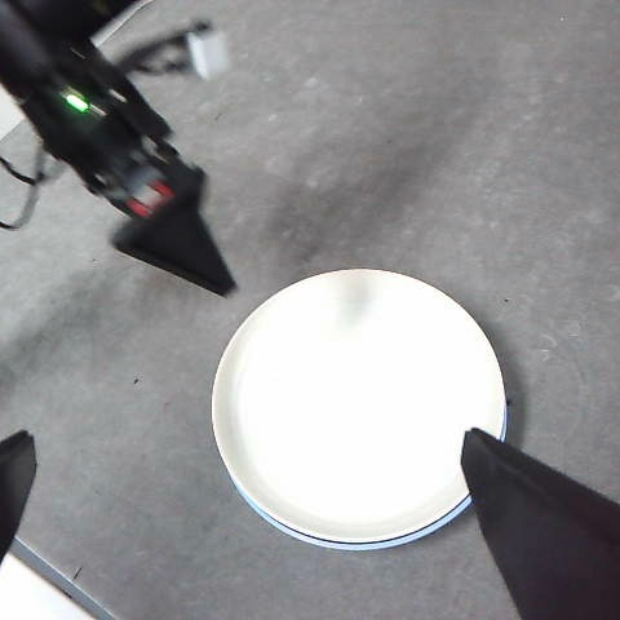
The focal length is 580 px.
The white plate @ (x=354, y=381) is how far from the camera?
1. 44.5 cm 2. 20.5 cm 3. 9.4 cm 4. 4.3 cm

1

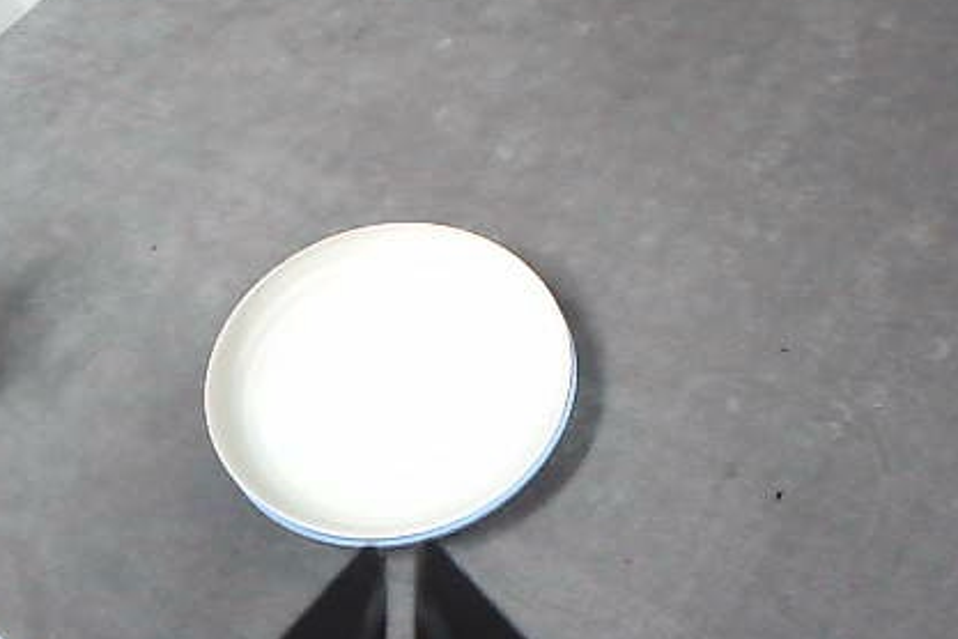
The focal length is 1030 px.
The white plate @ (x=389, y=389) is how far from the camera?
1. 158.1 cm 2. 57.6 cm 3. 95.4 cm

2

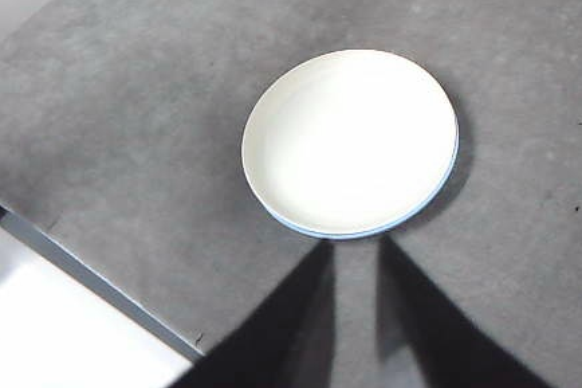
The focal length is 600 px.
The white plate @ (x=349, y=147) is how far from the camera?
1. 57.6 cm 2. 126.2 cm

1

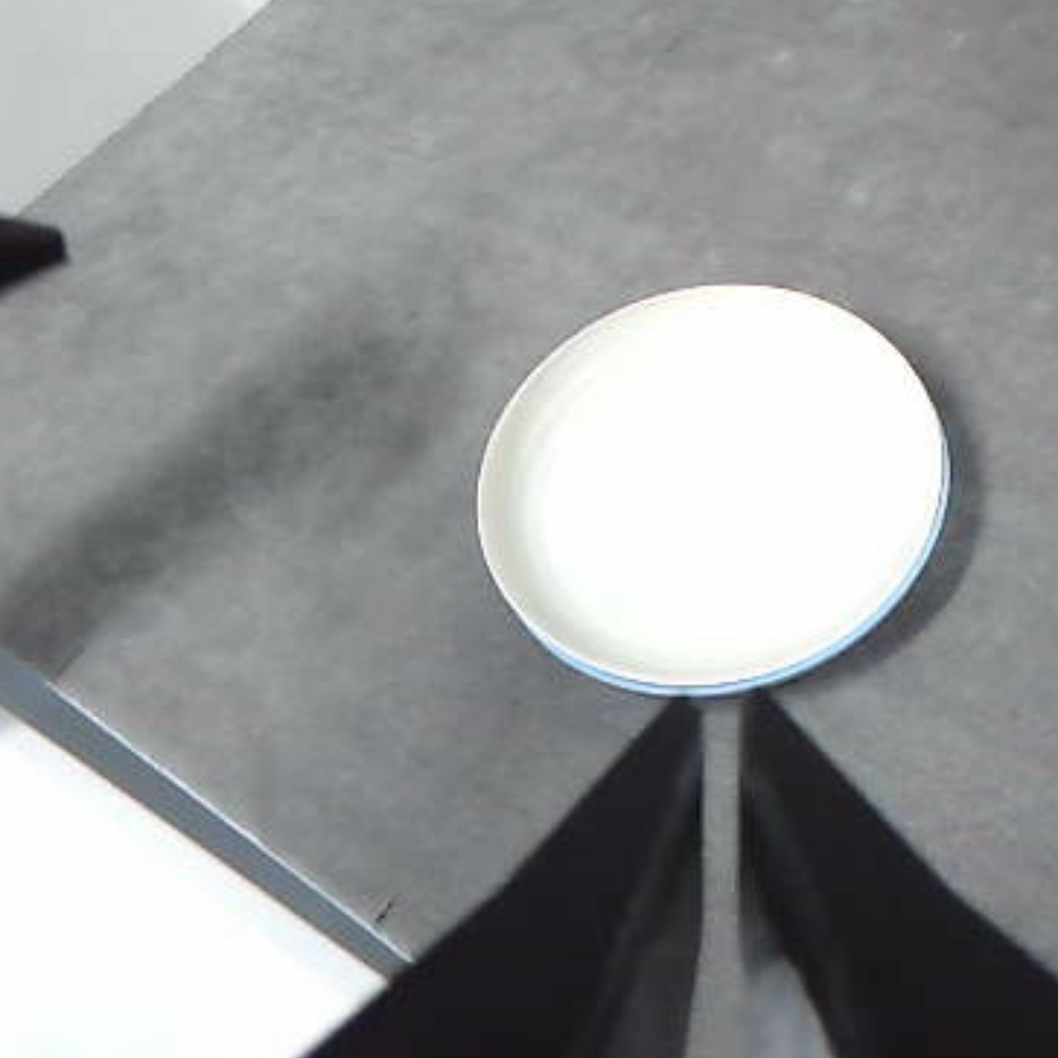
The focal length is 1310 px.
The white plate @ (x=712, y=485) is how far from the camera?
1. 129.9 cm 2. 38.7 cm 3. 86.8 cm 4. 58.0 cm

4

